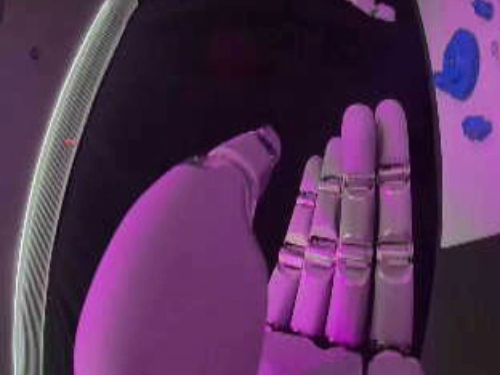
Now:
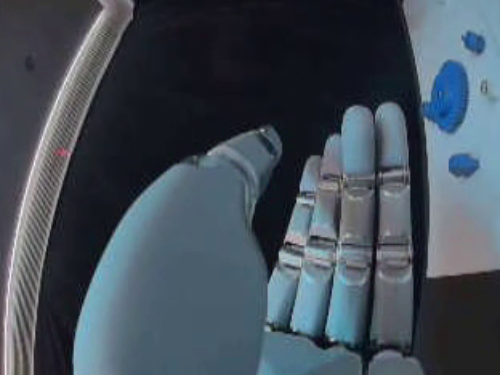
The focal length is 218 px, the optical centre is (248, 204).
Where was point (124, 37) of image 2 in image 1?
[129, 25]
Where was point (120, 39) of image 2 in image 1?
[125, 26]
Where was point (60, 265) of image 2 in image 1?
[68, 253]
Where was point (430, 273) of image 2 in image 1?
[444, 242]
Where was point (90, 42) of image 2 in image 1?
[95, 31]
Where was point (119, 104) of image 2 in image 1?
[125, 91]
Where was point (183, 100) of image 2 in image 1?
[190, 84]
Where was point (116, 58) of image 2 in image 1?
[121, 46]
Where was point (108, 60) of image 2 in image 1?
[113, 48]
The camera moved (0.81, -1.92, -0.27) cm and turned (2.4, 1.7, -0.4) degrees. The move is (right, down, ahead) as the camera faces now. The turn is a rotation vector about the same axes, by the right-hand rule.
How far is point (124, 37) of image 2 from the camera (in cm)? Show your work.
Same point in image 1: (129, 25)
Lens distortion: too large to triangulate
Depth by eye ≈ 131.2 cm
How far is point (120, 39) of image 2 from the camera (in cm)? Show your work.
Same point in image 1: (125, 26)
Lens distortion: too large to triangulate
Depth by eye ≈ 132.5 cm
